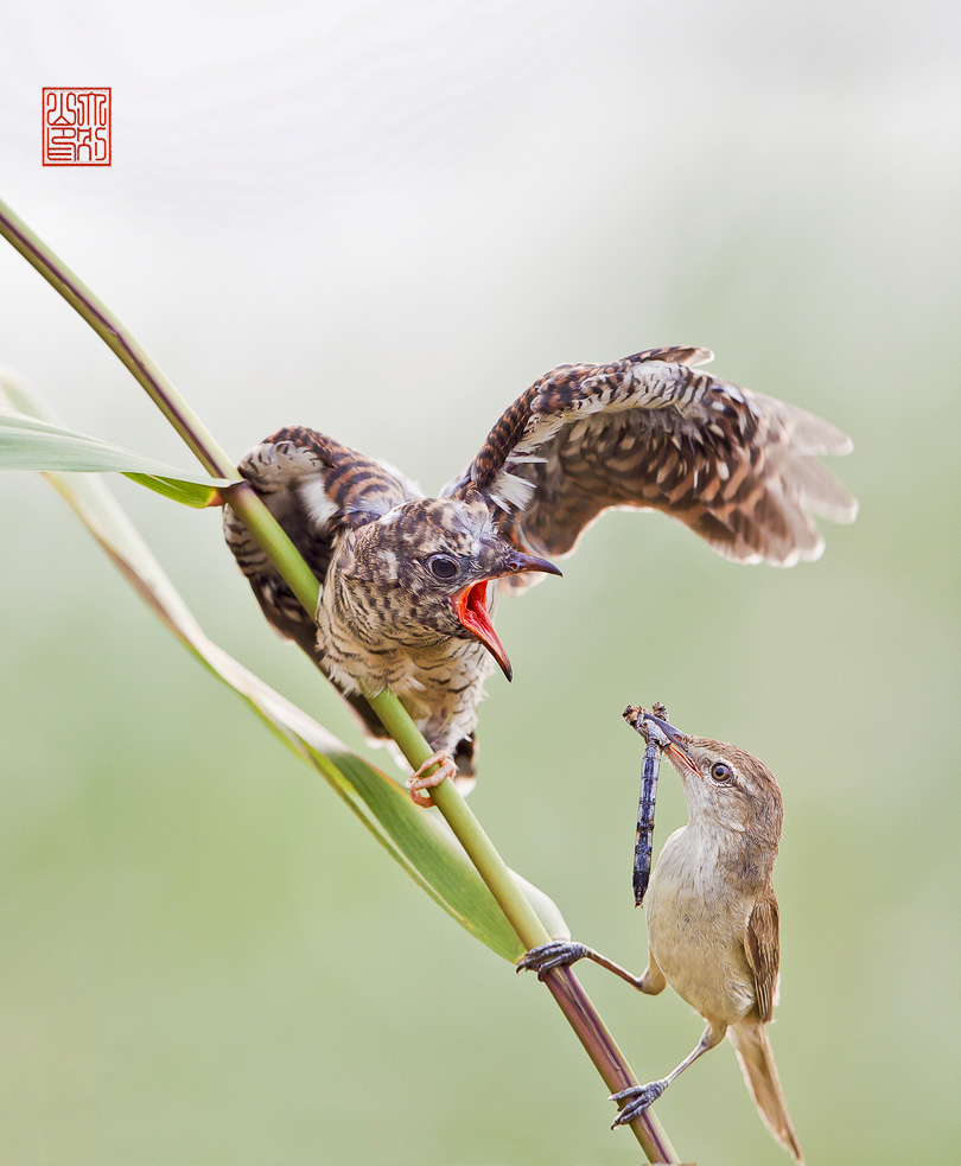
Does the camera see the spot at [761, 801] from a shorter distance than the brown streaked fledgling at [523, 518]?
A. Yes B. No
A.

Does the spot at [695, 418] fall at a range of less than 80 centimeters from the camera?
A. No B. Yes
B.

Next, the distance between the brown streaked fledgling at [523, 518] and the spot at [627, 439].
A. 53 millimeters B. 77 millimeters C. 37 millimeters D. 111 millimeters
A.

